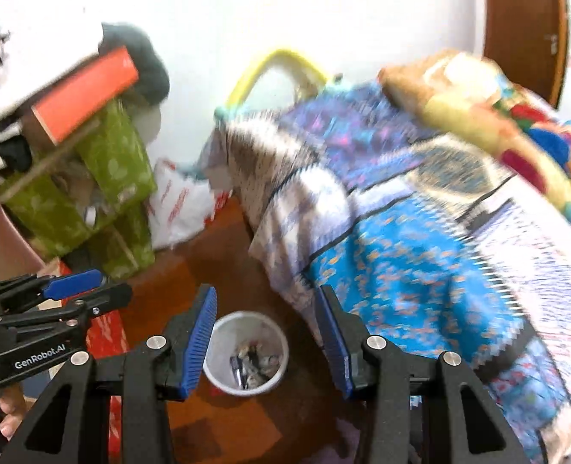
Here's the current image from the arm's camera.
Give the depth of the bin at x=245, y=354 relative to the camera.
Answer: 638 mm
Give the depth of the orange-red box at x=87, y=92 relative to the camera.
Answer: 366 mm
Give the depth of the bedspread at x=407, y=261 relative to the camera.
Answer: 300 mm
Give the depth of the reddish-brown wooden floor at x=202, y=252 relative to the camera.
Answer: 916 mm
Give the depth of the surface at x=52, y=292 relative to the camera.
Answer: 142 mm
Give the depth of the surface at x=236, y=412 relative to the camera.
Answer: 564 mm
